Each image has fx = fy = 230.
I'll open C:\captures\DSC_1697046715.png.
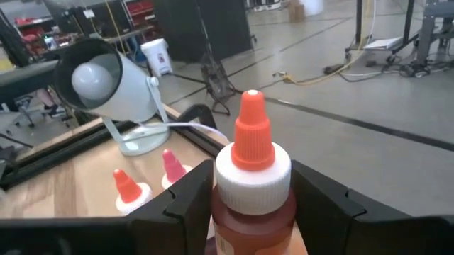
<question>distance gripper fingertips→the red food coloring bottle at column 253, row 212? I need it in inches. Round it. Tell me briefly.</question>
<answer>About 1 inch.</answer>
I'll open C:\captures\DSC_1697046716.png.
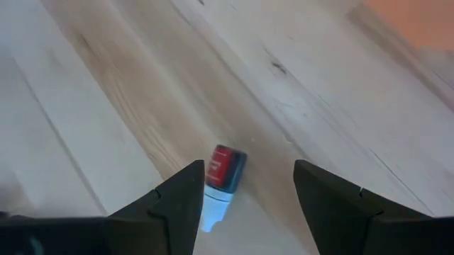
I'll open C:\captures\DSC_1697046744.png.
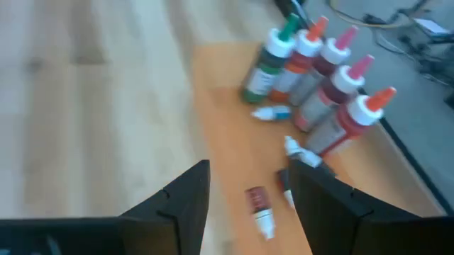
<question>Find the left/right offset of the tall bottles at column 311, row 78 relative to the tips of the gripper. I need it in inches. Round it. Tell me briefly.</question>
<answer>Estimate: 4 inches to the right.</answer>
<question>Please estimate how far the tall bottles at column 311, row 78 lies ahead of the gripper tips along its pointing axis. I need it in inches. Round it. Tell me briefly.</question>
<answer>The tall bottles at column 311, row 78: 7 inches.</answer>
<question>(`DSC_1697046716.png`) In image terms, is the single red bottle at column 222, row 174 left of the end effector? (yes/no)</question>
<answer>yes</answer>
